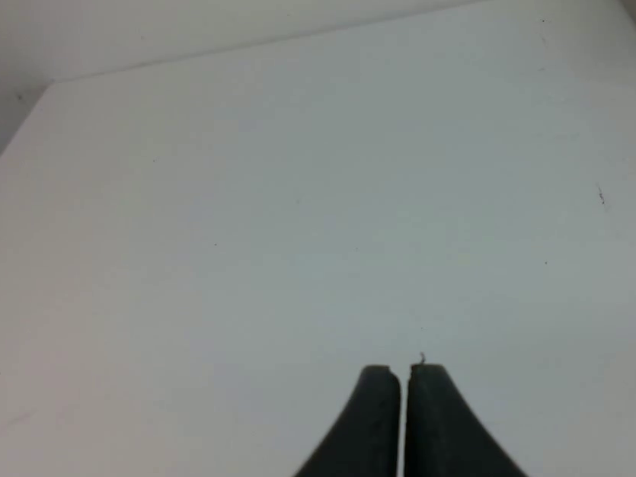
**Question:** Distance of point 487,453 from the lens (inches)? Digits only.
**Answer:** 3.3

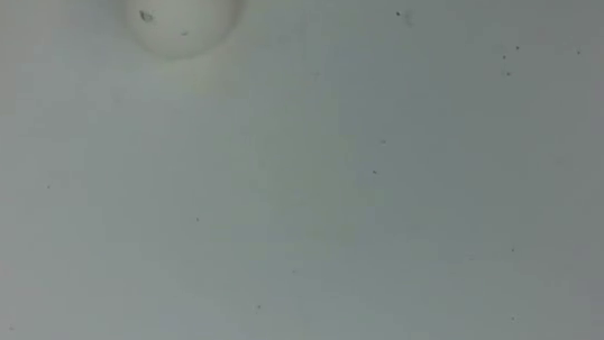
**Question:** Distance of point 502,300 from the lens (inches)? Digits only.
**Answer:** 13.9

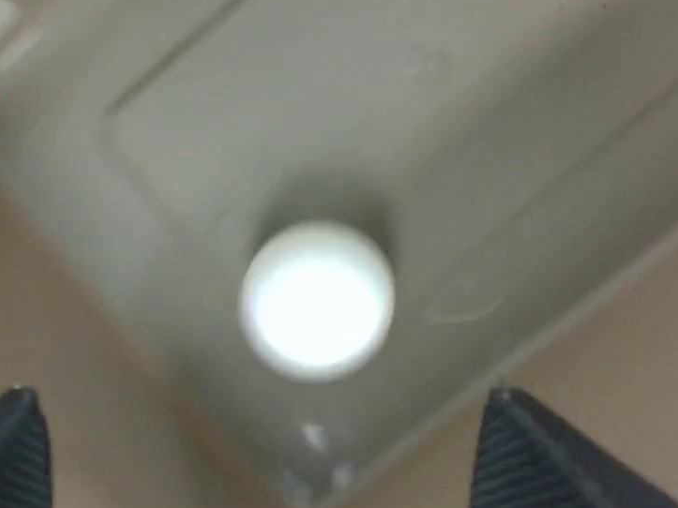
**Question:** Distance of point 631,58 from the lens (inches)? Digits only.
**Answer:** 10.0

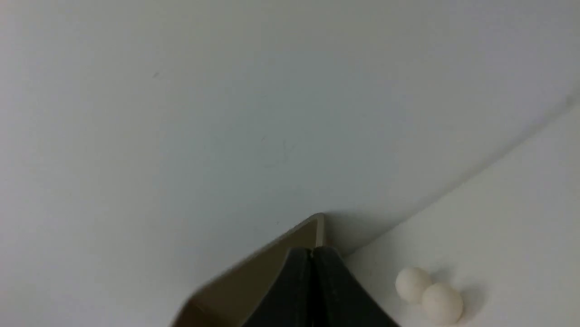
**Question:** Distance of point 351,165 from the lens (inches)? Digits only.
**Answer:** 23.7

